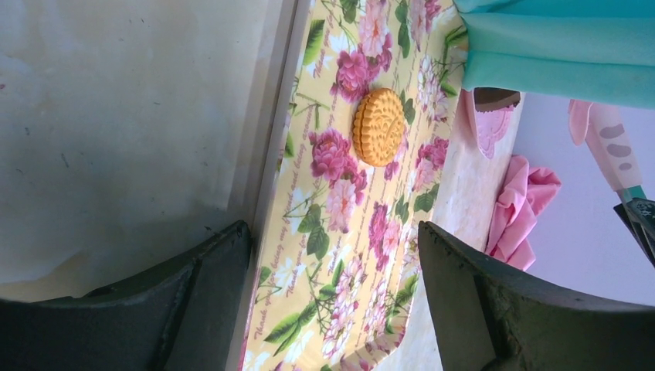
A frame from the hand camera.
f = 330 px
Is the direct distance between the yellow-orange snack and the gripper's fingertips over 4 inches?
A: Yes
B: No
B
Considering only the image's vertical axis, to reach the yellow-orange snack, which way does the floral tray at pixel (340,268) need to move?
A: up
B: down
A
